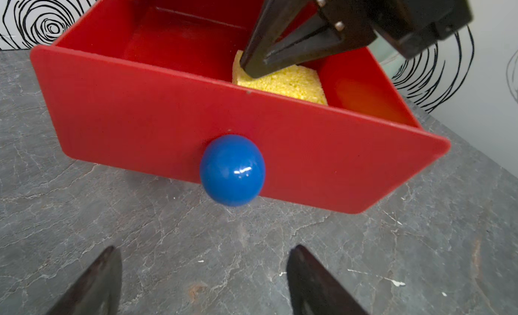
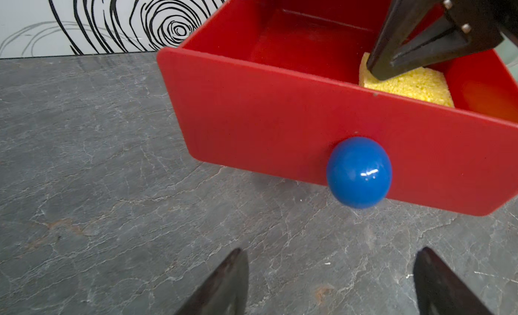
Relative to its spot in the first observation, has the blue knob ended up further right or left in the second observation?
right
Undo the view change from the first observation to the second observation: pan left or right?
right
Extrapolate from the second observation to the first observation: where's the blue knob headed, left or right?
left
